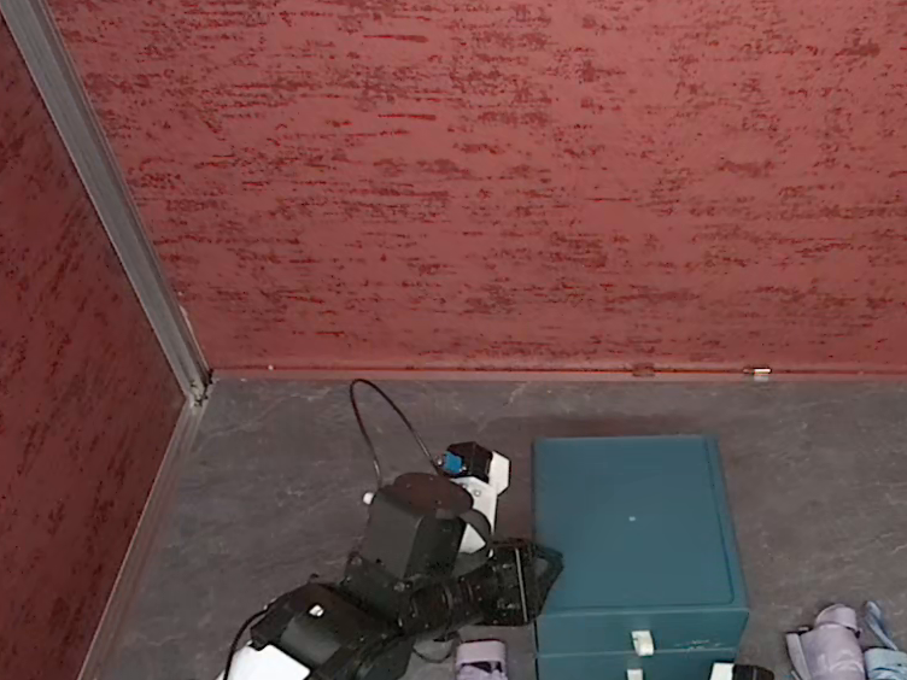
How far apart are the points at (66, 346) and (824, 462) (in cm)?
91.5
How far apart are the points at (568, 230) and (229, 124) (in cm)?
40.3
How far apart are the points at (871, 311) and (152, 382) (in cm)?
97.3
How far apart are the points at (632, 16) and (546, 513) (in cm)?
50.5
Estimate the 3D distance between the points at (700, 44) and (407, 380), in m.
0.597
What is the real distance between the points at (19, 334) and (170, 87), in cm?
30.9
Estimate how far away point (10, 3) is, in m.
0.851
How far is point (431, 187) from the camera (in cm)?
103.3
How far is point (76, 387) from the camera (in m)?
0.984
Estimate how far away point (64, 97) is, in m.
0.924
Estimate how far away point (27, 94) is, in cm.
90.7
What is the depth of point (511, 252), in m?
1.111
